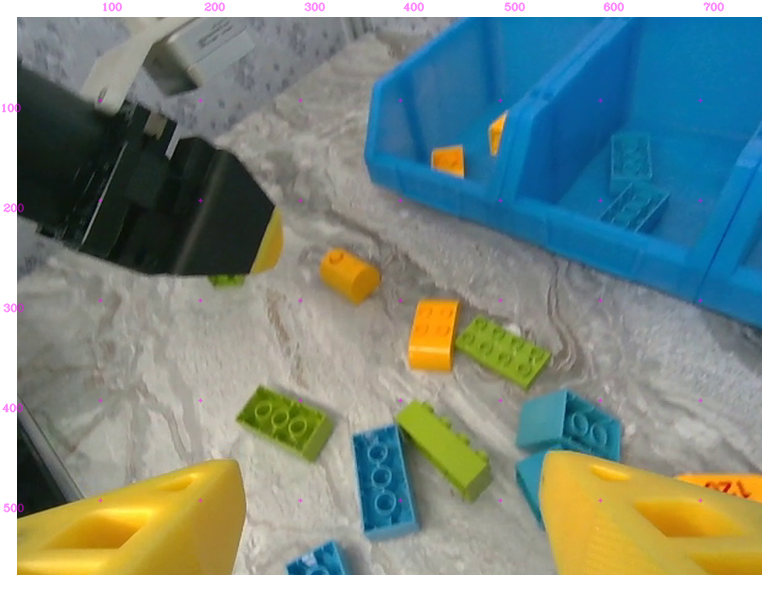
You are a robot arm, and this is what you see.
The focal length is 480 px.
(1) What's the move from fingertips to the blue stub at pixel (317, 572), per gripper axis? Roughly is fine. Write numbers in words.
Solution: forty millimetres left, one hundred eighty-six millimetres down, one hundred nine millimetres forward
